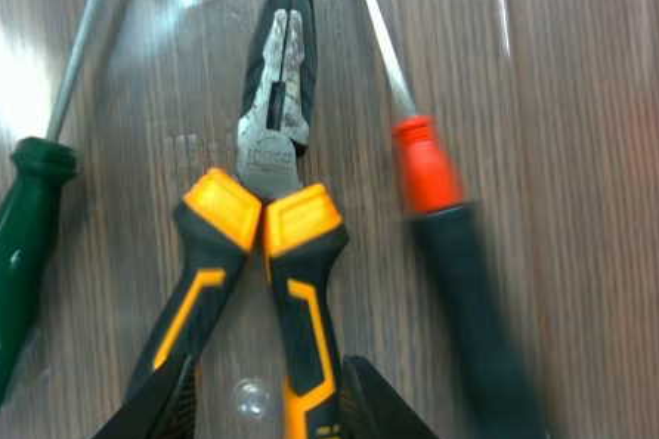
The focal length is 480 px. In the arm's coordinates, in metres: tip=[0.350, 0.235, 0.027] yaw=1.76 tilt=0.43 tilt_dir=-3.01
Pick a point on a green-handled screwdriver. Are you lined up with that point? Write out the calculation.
Green-handled screwdriver: pixel (0, 337)
Where the gripper would land: (265, 327)
Error right in the image ≈ -0.068 m
Error up in the image ≈ 0.000 m
Image right, in the arm's axes = (cos(yaw), sin(yaw)) = (cos(1.76), sin(1.76)) = (-0.188, 0.982)
Image up, in the arm's axes = (-sin(yaw), cos(yaw)) = (-0.982, -0.188)
Move = error right × image right + error up × image up = -0.068 × (-0.188, 0.982) + 0.000 × (-0.982, -0.188) = (0.013, -0.067) m
Goal = tip + move = (0.350, 0.235) + (0.013, -0.067) = (0.363, 0.168) m
Distance to move = √(0.013² + (-0.067)²) = 0.068 m
Lined up (within 0.02 m)? 0.068 ≥ 0.02, so no
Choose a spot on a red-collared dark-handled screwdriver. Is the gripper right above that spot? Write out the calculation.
Red-collared dark-handled screwdriver: pixel (449, 278)
Where the gripper would land: (265, 327)
Error right in the image ≈ 0.049 m
Error up in the image ≈ 0.015 m
Image right, in the arm's axes = (cos(yaw), sin(yaw)) = (cos(1.76), sin(1.76)) = (-0.188, 0.982)
Image up, in the arm's axes = (-sin(yaw), cos(yaw)) = (-0.982, -0.188)
Move = error right × image right + error up × image up = 0.049 × (-0.188, 0.982) + 0.015 × (-0.982, -0.188) = (-0.024, 0.045) m
Goal = tip + move = (0.350, 0.235) + (-0.024, 0.045) = (0.326, 0.280) m
Distance to move = √((-0.024)² + 0.045²) = 0.051 m
Lined up (within 0.02 m)? 0.051 ≥ 0.02, so no
